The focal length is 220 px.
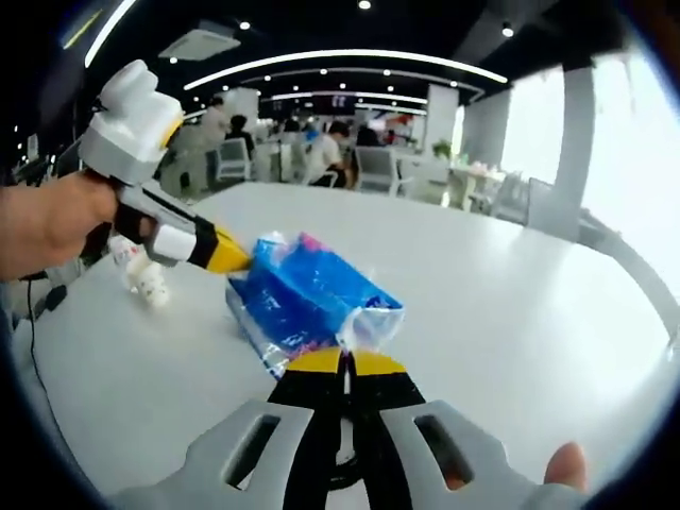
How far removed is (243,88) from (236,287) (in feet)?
21.253

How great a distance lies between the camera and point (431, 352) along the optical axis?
0.904 ft

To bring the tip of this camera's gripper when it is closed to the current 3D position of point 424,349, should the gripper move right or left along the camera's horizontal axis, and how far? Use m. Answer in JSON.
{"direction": "right", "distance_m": 0.100}

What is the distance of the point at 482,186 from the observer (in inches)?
98.00

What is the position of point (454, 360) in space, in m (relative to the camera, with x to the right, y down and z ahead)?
(0.152, 0.154, 0.260)

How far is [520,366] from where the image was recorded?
0.761ft

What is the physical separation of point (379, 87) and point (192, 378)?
637.3cm

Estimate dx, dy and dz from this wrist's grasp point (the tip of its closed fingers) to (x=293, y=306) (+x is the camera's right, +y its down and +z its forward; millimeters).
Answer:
(-46, -17, 18)

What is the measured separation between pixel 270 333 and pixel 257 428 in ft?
0.317

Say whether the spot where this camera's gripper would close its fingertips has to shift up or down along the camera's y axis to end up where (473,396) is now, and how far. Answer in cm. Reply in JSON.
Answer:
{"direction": "down", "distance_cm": 13.0}

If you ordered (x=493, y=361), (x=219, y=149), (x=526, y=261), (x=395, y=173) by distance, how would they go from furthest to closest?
1. (x=219, y=149)
2. (x=395, y=173)
3. (x=526, y=261)
4. (x=493, y=361)

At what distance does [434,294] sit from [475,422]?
0.808ft

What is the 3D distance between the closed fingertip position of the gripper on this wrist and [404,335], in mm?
203

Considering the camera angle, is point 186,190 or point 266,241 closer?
point 266,241

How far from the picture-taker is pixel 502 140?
10.223ft

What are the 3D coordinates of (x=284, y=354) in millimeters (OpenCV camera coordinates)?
(-40, 68, 133)

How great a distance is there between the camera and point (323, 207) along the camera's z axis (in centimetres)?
74.9

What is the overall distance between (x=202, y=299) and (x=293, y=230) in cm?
31.2

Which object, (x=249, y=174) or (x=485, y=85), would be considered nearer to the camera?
(x=249, y=174)

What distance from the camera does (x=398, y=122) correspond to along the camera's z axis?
5081 mm

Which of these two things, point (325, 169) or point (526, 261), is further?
point (325, 169)

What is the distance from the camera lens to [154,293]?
0.281m

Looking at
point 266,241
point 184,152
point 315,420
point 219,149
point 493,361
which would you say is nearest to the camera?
point 315,420

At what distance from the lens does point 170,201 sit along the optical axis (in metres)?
0.140

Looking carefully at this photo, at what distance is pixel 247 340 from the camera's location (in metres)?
0.273

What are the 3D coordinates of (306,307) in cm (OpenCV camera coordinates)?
(-2.5, 3.7, 14.1)

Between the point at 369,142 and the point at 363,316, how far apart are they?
2.344 meters
